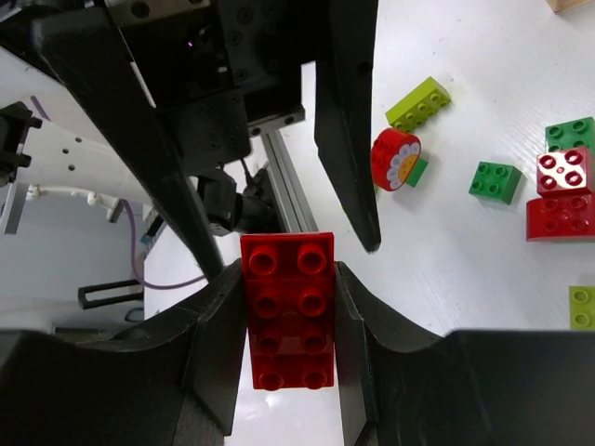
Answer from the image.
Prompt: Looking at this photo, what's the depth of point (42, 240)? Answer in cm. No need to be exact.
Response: Roughly 238cm from the viewpoint.

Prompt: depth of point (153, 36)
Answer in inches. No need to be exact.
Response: Point (153, 36) sits about 5in away.

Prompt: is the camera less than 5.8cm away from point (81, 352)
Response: Yep

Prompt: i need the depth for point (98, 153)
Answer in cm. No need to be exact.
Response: It's about 43cm away.

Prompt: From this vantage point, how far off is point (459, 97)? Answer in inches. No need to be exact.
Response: Approximately 15in.

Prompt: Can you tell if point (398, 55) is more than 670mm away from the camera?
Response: Nope

